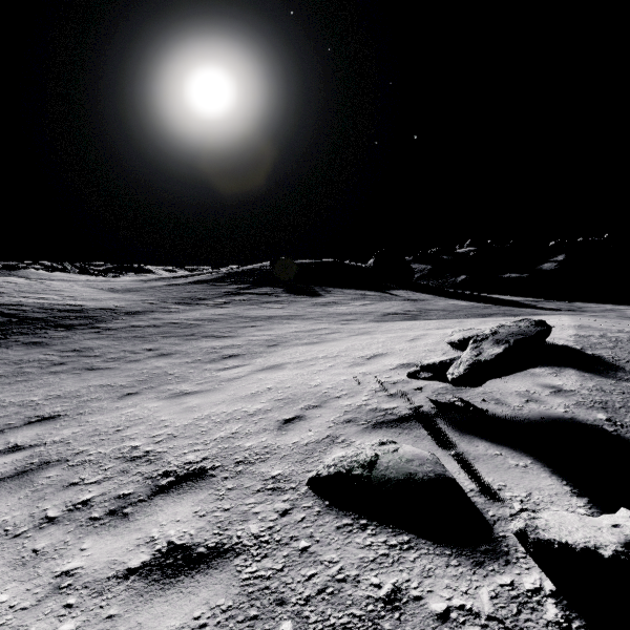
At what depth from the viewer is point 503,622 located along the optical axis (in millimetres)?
1504

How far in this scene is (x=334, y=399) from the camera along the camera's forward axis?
448 cm

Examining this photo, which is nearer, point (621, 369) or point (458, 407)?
point (458, 407)

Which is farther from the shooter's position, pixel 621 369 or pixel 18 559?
pixel 621 369

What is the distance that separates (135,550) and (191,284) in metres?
27.9

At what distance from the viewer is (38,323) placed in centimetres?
1362

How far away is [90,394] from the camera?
6.61 metres

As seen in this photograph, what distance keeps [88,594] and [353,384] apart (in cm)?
358

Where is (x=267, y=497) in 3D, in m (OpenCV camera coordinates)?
(-0.38, 1.45, 2.65)

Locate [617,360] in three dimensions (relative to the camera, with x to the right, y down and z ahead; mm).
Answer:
(3887, 595, 4422)

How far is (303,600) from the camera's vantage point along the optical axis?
1738 millimetres

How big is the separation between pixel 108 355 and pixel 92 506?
798 centimetres

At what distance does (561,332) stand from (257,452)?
542 centimetres

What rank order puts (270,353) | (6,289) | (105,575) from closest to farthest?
(105,575) < (270,353) < (6,289)

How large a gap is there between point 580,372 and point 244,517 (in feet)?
13.4

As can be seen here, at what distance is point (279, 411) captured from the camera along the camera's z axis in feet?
14.4

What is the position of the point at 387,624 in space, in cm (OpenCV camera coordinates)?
(34, 144, 156)

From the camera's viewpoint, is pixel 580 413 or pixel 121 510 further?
pixel 580 413

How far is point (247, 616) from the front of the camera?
66.4 inches

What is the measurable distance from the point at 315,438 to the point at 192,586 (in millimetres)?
1748

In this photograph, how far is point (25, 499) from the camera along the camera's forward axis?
3.17m

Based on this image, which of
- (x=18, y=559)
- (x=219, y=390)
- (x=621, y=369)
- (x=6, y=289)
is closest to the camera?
(x=18, y=559)

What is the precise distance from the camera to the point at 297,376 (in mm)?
5887
